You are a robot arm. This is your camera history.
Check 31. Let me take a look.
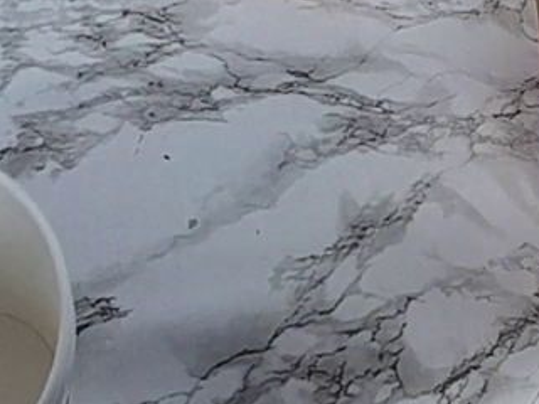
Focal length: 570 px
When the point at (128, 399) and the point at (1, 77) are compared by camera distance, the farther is the point at (1, 77).
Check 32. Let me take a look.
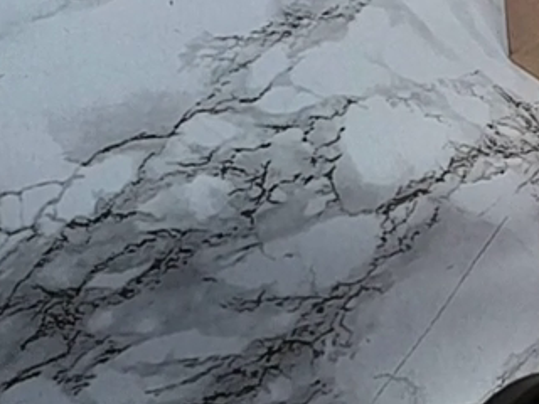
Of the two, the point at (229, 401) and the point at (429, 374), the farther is the point at (429, 374).
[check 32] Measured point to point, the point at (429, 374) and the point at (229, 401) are 9.0cm apart.
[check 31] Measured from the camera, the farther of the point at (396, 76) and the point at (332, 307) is the point at (396, 76).
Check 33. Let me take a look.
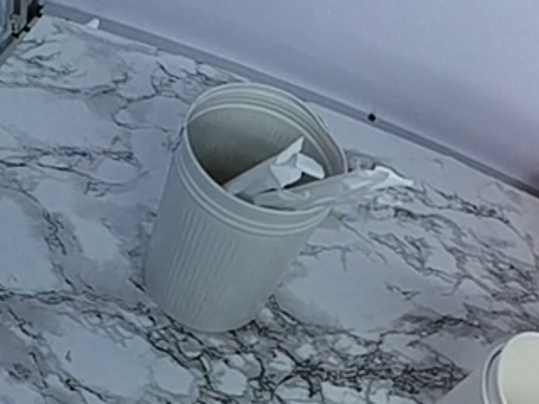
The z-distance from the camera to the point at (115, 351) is 39.4cm.
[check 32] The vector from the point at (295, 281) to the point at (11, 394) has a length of 10.9cm.
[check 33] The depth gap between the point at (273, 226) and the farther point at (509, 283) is 23.8cm.
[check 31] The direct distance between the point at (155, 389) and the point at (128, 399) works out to 1.3cm.
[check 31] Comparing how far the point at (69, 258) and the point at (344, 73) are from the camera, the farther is the point at (344, 73).
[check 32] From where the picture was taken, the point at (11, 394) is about 15.6cm away.
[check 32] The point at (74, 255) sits 18.0cm from the camera.
